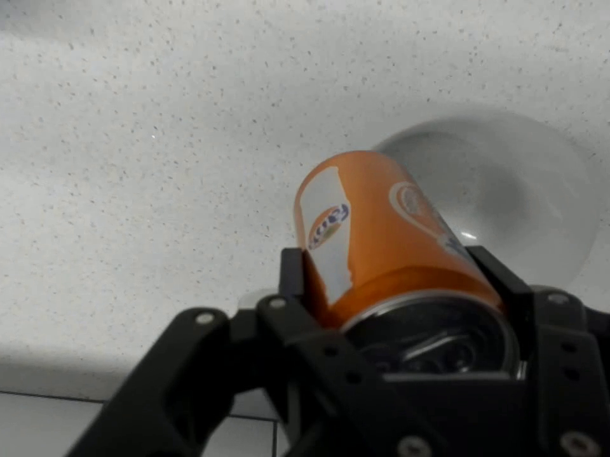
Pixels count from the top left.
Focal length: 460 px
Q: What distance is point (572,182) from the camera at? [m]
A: About 0.399 meters.
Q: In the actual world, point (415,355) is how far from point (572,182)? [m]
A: 0.341 meters
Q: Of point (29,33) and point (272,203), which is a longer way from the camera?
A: Point (272,203) is more distant.
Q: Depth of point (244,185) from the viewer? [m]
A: Roughly 0.399 meters.
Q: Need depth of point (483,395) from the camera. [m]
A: The camera is 0.090 meters from point (483,395).
